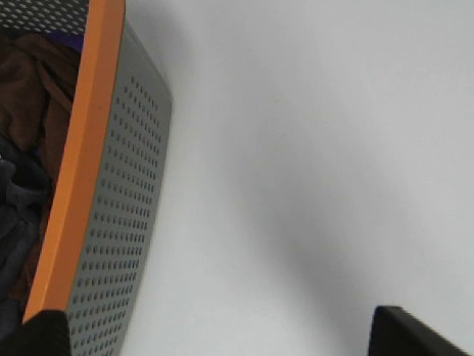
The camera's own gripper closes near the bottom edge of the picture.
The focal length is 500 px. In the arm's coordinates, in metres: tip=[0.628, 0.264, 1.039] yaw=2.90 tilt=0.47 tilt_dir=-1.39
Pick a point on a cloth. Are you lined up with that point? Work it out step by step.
Cloth: pixel (30, 71)
Spot straight below the gripper: (285, 274)
Offset right in the image ≈ -0.192 m
Offset up in the image ≈ 0.158 m
Image right, in the arm's axes = (cos(yaw), sin(yaw)) = (cos(2.90), sin(2.90)) = (-0.971, 0.239)
Image up, in the arm's axes = (-sin(yaw), cos(yaw)) = (-0.239, -0.971)
Move = offset right * image right + offset up * image up = -0.192 * (-0.971, 0.239) + 0.158 * (-0.239, -0.971) = (0.149, -0.199) m
New position = tip + move = (0.628, 0.264) + (0.149, -0.199) = (0.777, 0.065) m
Length of the move = sqrt(0.149^2 + (-0.199)^2) = 0.249 m
Lined up (within 0.02 m)? 0.249 >= 0.02, so no
